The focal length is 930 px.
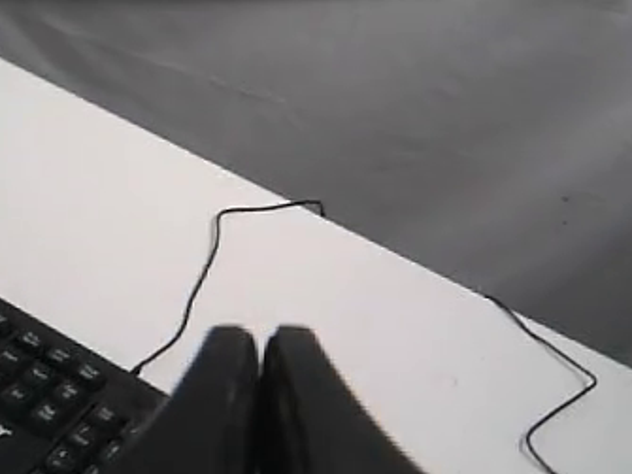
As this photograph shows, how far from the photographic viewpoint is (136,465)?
81 mm

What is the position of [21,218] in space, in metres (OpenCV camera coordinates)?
(-0.207, -0.013, 0.642)

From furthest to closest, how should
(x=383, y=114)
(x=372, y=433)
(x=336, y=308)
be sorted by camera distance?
(x=383, y=114) → (x=336, y=308) → (x=372, y=433)

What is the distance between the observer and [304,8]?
127.7 centimetres

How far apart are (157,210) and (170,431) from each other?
0.637 metres

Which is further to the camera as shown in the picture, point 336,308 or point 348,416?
point 336,308

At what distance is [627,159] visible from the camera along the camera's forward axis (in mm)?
1262

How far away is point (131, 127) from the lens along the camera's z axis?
811 mm

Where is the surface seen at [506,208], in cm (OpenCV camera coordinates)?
(26.8, -4.1, 133.8)

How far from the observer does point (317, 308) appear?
67.9 centimetres

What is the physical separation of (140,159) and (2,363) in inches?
12.24

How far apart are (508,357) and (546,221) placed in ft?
2.154

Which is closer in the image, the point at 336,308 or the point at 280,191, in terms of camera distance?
the point at 336,308

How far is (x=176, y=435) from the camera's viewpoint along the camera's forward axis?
0.087m

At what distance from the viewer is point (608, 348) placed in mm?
1391

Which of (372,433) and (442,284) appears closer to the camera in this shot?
(372,433)

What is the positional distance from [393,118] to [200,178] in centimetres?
59.1

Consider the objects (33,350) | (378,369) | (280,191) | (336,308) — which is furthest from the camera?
(280,191)

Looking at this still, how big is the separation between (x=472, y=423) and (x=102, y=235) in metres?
0.284

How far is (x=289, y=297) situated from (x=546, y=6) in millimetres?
697

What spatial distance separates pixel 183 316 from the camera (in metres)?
0.617

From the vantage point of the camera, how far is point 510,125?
1.284 meters

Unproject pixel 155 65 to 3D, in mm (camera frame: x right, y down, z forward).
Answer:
(-240, -258, 1370)
